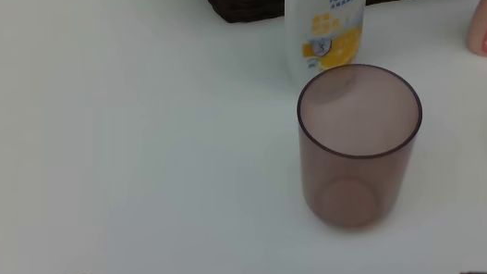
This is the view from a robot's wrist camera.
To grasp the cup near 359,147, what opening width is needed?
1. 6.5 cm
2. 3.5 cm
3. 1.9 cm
1.
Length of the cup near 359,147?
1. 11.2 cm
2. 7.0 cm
1.
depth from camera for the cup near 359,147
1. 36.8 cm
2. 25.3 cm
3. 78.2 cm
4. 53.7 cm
1.
